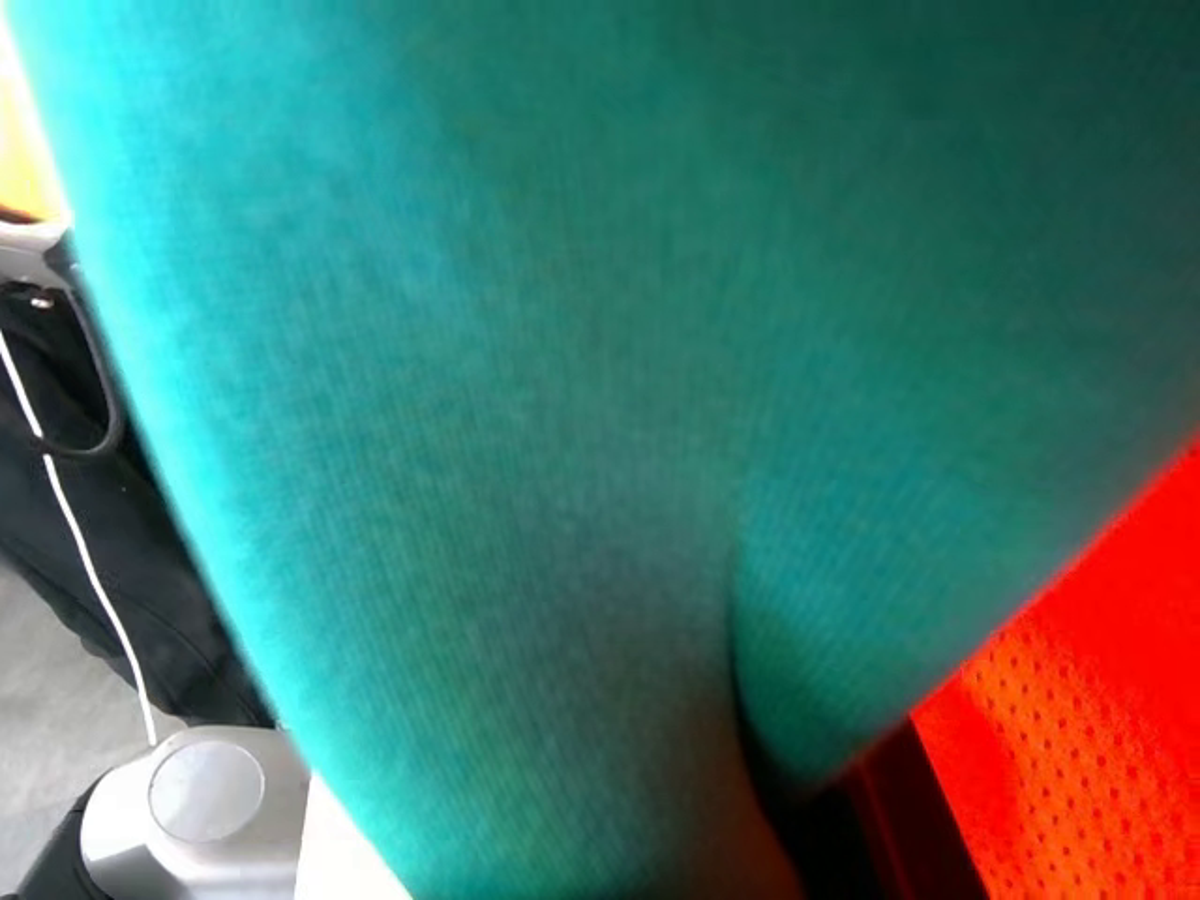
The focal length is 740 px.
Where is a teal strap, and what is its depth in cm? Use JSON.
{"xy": [563, 374], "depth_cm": 5.1}
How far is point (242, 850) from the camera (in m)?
0.30
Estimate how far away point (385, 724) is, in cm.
5.4
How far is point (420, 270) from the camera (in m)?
0.05
